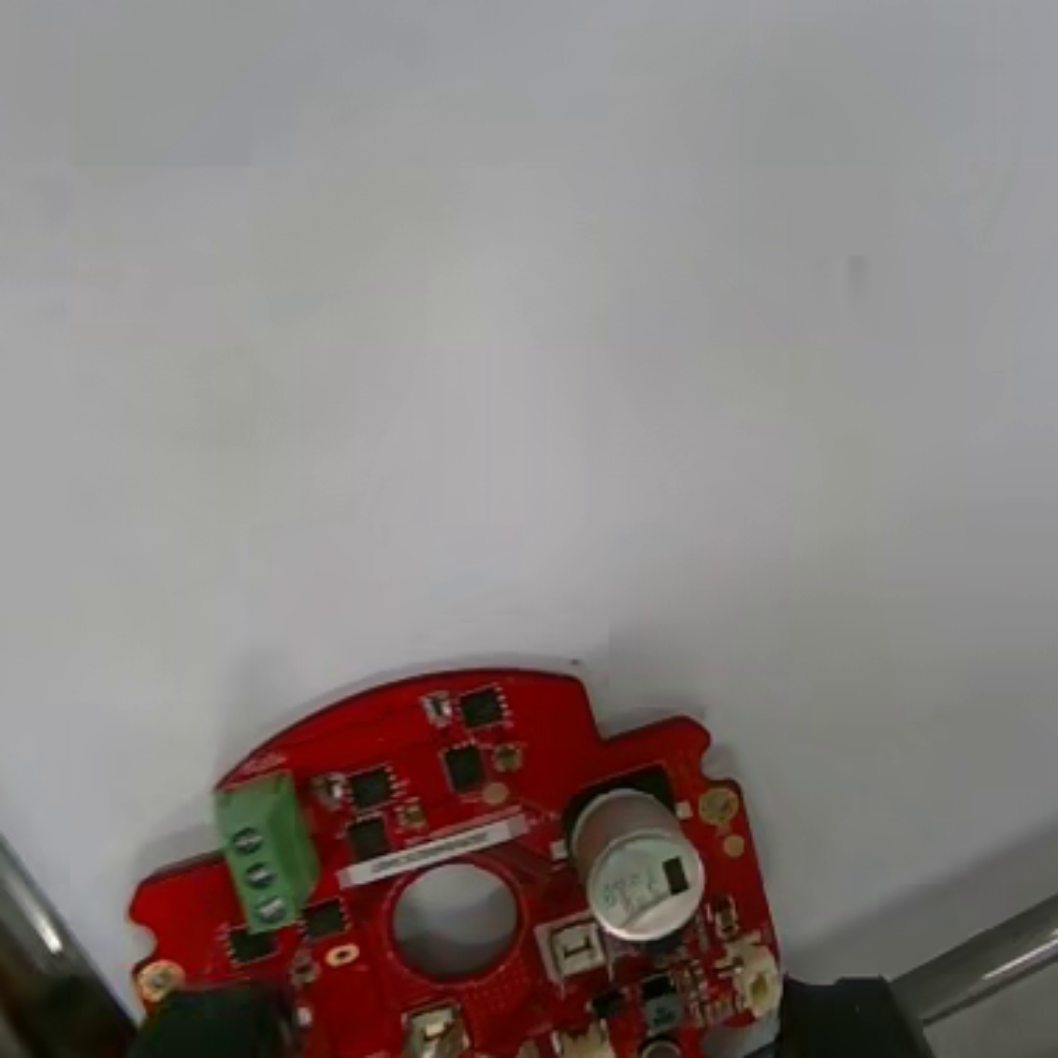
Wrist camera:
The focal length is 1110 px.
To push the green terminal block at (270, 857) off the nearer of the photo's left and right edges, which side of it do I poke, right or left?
Right.
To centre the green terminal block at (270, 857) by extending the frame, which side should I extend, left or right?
Left.
